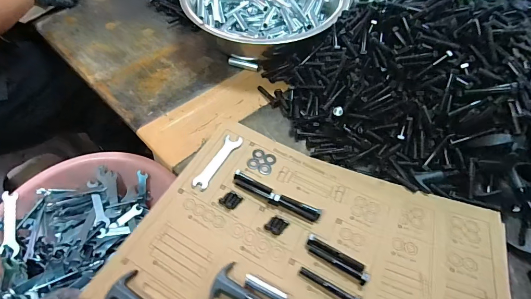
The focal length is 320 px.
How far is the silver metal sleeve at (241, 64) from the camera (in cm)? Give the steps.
Edge pixels: (227, 61), (258, 67)
Physical size across the line of sight: about 6.7 cm
Apparent size = sqrt((258 - 227)^2 + (67 - 61)^2) = 32 px
Depth = focal length * physical size / apparent size = 320 * 6.7 / 32 = 67.0 cm
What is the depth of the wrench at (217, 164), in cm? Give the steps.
Edge pixels: (240, 137), (199, 189)
Physical size across the line of sight: about 10.2 cm
Apparent size = sqrt((240 - 199)^2 + (189 - 137)^2) = 66 px
Depth = focal length * physical size / apparent size = 320 * 10.2 / 66 = 49.5 cm
